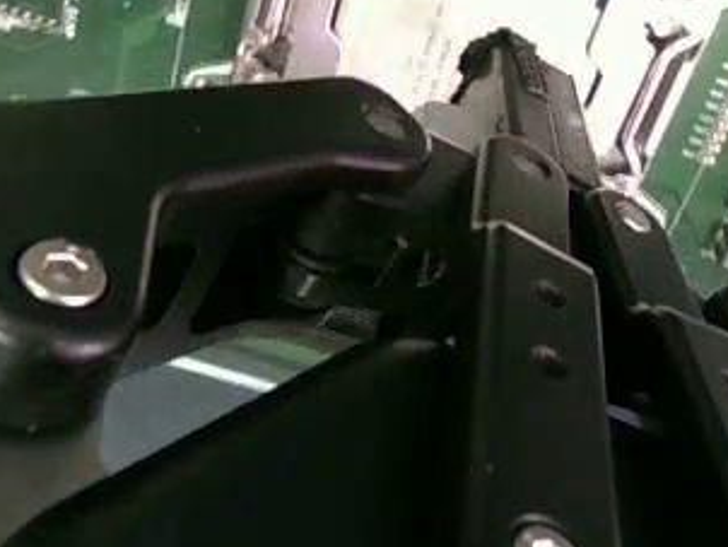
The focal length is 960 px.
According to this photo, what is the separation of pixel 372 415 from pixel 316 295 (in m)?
0.032

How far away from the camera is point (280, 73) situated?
185 millimetres

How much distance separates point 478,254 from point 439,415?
0.021 metres

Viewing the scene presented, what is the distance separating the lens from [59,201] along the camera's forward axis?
82 mm

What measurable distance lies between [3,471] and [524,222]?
59mm

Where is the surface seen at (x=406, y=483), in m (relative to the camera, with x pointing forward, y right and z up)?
(0.079, 0.004, -0.017)

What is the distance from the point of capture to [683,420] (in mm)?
91

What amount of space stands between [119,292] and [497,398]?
0.102 ft

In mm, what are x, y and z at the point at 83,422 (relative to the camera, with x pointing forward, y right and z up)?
(80, -22, -12)

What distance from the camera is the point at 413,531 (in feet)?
0.245

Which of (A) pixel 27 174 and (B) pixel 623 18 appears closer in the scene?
(A) pixel 27 174

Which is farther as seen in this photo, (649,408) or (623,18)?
(623,18)

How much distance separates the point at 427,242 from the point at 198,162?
0.105 feet

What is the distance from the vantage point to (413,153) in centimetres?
11.3

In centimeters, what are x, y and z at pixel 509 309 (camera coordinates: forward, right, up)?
(8.9, 1.4, -0.3)

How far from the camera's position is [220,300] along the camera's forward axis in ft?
0.360

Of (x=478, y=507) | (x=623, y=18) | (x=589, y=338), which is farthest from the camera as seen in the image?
(x=623, y=18)

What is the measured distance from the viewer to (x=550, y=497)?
0.071m

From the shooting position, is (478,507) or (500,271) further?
(500,271)

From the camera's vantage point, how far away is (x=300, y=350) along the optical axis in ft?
0.763

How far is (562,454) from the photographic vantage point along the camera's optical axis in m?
0.076

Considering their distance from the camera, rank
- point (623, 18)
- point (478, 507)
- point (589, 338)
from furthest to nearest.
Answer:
point (623, 18) → point (589, 338) → point (478, 507)
